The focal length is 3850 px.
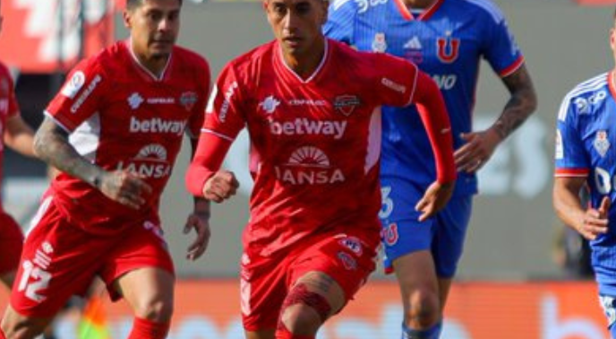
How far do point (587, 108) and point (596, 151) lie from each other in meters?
0.25

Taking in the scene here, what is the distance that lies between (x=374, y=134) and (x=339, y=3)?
422 centimetres

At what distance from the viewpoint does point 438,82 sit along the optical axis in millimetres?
20588

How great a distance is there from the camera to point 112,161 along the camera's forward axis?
19.1m

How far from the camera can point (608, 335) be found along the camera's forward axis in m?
35.2

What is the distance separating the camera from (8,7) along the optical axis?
145 feet

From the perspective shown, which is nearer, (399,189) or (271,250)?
(271,250)

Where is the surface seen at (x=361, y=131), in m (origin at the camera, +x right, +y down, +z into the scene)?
(0.23, -0.17, 16.75)

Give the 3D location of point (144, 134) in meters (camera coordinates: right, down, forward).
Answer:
(-0.81, -0.18, 19.10)

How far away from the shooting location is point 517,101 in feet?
66.7

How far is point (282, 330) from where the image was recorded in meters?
15.8

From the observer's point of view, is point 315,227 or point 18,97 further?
point 18,97

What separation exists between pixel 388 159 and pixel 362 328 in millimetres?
16442

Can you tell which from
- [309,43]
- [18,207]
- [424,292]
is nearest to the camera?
[309,43]

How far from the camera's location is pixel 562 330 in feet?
117

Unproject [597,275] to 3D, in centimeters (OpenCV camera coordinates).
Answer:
(137, 50, 1822)

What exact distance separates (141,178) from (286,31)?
2911 millimetres

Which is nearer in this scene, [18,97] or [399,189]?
[399,189]

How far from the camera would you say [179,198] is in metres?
41.0

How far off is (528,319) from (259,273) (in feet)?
63.5

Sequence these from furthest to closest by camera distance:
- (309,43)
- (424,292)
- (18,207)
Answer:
(18,207) → (424,292) → (309,43)

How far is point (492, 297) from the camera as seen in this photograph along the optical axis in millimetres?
36247

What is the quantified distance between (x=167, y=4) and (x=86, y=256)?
1.33 m
